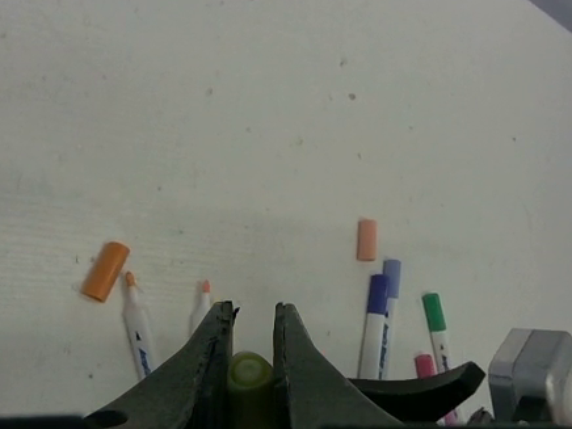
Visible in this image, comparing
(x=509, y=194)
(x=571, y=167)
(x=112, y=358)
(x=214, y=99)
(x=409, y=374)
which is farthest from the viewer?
(x=571, y=167)

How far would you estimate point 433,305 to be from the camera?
16.58 inches

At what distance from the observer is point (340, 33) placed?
404 mm

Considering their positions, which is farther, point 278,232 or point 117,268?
point 278,232

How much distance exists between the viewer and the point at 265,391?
115 millimetres

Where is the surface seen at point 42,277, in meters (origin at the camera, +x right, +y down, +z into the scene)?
(-0.120, 0.031, 0.250)

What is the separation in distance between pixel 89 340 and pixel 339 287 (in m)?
0.18

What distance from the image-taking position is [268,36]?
35.8 centimetres

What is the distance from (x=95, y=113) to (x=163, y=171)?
4.8 cm

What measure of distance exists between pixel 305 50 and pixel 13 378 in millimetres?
281

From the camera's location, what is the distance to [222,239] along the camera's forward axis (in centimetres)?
31.5

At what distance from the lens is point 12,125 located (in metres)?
0.25

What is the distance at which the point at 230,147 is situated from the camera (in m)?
0.33

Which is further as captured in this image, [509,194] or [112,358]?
[509,194]

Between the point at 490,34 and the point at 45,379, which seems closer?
the point at 45,379

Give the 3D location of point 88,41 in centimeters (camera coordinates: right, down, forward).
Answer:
(-10.7, -9.4, 28.0)

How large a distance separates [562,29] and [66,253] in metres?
0.68

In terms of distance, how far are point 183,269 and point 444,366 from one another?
0.25 metres

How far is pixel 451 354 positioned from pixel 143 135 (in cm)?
31.7

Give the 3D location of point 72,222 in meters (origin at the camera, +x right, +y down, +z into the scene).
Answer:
(-0.109, 0.004, 0.263)

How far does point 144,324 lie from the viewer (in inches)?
10.84

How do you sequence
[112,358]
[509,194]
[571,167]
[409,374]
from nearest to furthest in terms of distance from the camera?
1. [112,358]
2. [409,374]
3. [509,194]
4. [571,167]

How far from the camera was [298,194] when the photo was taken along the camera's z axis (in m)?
0.36
